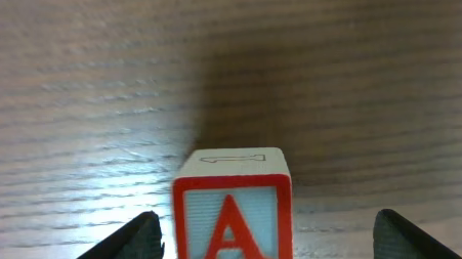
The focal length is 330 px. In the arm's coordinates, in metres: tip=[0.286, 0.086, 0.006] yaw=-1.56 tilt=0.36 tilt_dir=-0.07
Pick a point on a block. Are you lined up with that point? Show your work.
Block: pixel (233, 181)
Going straight down, the gripper lands at: (262, 236)
Error right in the image: about -0.008 m
Error up in the image: about 0.019 m
Image right, in the arm's axes = (cos(yaw), sin(yaw)) = (cos(-1.56), sin(-1.56)) = (0.011, -1.000)
Image up, in the arm's axes = (-sin(yaw), cos(yaw)) = (1.000, 0.011)
Move = error right * image right + error up * image up = -0.008 * (0.011, -1.000) + 0.019 * (1.000, 0.011) = (0.019, 0.008) m
Goal = tip + move = (0.286, 0.086) + (0.019, 0.008) = (0.305, 0.094) m
Length of the move = sqrt(0.019^2 + 0.008^2) = 0.021 m
Lined up (within 0.02 m)? 0.021 >= 0.02, so no
